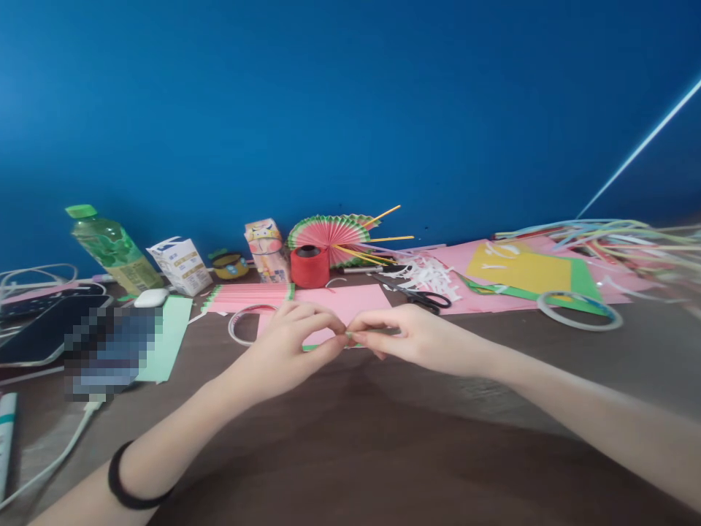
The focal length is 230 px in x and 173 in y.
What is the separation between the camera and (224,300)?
1.190 ft

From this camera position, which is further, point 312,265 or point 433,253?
point 433,253

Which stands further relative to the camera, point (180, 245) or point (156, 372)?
point (180, 245)

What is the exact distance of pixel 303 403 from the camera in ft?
0.785

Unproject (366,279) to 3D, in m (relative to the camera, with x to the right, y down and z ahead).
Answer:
(0.028, 0.042, 0.455)

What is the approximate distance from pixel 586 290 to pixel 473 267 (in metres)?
0.159

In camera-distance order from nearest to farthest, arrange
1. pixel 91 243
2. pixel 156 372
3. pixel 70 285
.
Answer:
pixel 156 372, pixel 91 243, pixel 70 285

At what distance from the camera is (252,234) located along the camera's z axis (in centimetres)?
41.0

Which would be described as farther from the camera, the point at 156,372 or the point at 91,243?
the point at 91,243

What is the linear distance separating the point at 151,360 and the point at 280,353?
0.232m

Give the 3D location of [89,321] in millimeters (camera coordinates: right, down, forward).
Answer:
(-379, 114, 274)

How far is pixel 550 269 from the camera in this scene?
499mm

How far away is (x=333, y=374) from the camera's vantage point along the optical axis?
27.1 centimetres

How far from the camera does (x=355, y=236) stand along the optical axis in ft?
1.360

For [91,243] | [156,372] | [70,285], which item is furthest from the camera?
[70,285]

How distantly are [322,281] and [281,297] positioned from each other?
0.275 ft

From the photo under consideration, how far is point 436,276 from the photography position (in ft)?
1.521

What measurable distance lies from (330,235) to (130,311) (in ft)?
1.292

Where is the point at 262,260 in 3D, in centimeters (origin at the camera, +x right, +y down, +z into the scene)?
(-16.6, -0.7, 41.6)

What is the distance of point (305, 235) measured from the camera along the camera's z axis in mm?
405

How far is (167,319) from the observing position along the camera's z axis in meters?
0.314

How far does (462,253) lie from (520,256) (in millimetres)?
99

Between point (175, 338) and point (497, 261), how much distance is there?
59.0 cm
